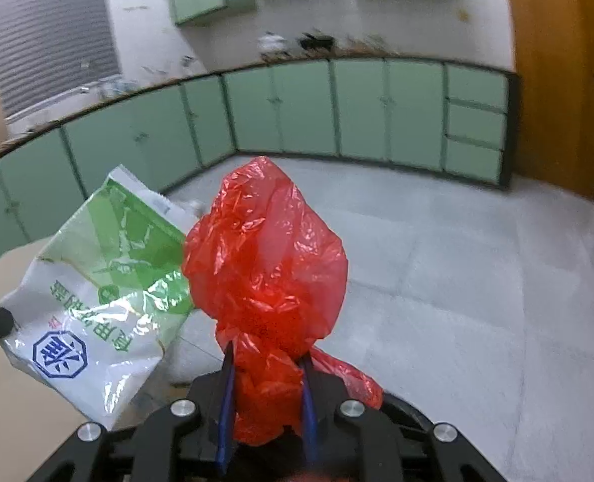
**How far back from the lens is the grey tiled floor at <492, 299>? No need to be exact.**
90 cm.

**If you measured from the camera, would the point at <447, 141> or the crumpled red plastic bag at <267, 269> be closer?**
The crumpled red plastic bag at <267, 269>.

**Which has the lower depth value, the point at <467, 56> or the point at <119, 362>?**
The point at <119, 362>.

